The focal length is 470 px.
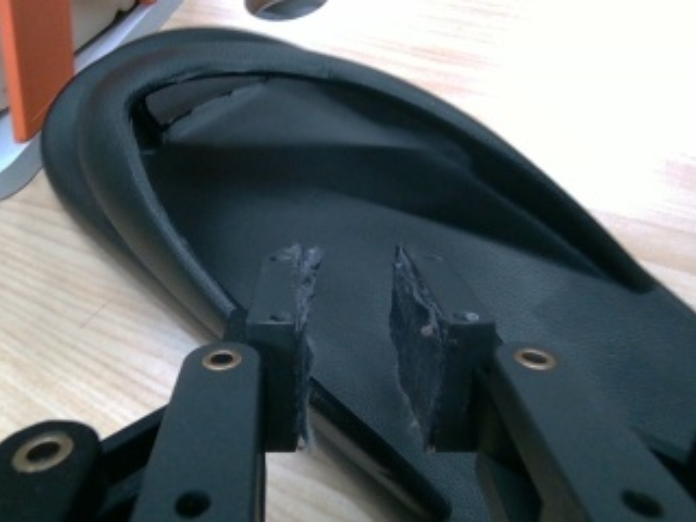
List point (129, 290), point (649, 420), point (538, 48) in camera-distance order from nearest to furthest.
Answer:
point (649, 420) → point (129, 290) → point (538, 48)

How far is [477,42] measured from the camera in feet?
0.751

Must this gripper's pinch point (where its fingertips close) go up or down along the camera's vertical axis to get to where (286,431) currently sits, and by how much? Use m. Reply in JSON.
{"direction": "down", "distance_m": 0.021}

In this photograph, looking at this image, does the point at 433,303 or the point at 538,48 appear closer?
the point at 433,303

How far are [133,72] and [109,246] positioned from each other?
7.4cm

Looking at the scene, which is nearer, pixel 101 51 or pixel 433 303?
pixel 433 303

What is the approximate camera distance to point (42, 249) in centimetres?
18.4

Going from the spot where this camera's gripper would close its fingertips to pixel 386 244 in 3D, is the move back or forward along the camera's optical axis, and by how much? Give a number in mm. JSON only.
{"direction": "forward", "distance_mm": 59}

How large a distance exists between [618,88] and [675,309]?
10.8 centimetres

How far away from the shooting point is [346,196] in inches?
7.14

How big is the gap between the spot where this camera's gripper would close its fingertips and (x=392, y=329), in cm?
1.8

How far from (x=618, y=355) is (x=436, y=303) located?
0.249 ft

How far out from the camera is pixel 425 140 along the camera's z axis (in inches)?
7.16

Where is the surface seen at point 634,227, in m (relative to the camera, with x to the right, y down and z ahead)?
(0.098, -0.012, 0.171)

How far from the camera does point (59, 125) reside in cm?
18.2

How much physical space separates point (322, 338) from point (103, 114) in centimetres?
9.0

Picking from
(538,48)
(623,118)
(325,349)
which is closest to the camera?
(325,349)

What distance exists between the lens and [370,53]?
0.764 ft

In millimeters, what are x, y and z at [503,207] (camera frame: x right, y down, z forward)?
(54, -19, 171)

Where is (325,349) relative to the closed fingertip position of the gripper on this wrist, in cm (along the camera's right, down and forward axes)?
(-0.7, 2.1, 3.4)

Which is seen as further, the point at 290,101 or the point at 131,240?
the point at 290,101

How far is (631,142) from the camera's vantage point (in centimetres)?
18.9

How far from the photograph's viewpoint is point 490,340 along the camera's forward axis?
3.04 inches

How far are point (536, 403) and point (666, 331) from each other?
0.094 metres

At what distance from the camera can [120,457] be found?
0.202ft

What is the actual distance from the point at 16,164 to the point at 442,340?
0.680 feet

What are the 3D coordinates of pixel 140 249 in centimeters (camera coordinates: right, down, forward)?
(-5.4, -0.3, 11.8)
